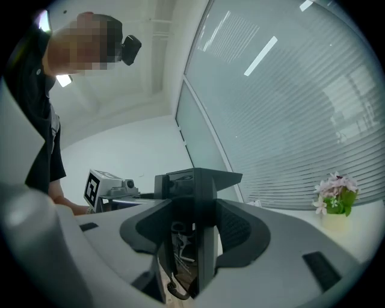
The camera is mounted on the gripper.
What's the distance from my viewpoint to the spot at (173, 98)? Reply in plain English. Roughly 1.57 meters from the viewpoint.
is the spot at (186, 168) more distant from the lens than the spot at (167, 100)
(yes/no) No.
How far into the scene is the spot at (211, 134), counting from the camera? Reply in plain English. The depth is 0.90 meters.
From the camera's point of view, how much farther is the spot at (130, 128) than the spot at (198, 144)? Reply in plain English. Roughly 0.38 meters.
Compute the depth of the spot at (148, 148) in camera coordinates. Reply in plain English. About 1.59 meters.
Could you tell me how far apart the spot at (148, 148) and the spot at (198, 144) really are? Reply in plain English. Around 0.97 meters, point to point.
